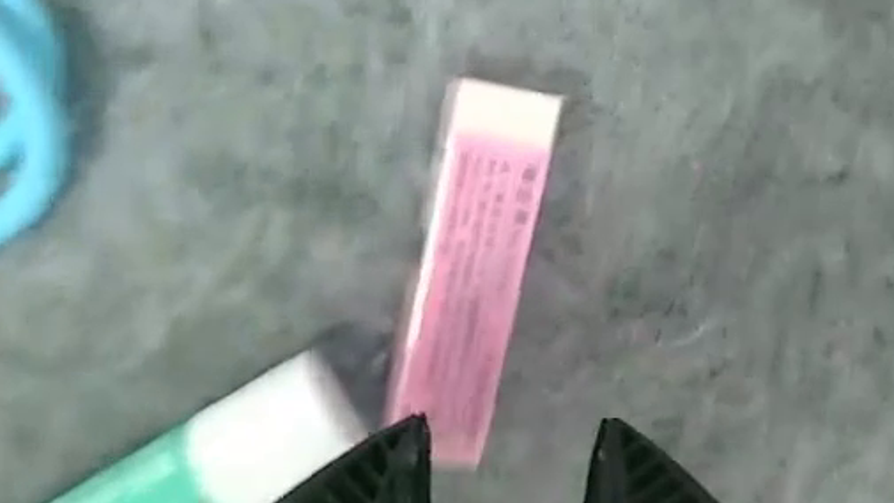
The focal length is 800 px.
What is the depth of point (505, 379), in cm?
14.5
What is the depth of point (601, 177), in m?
0.138
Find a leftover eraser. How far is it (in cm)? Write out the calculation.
Pixel: (491, 257)
Edge pixels: (420, 265), (520, 286)
Apparent size = √((520 - 420)² + (286 - 265)²) = 102 px
Physical size ≈ 1.6 cm
Depth = focal length · physical size / apparent size = 800 · 1.6 / 102 = 12.5 cm
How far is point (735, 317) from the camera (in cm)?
14.9
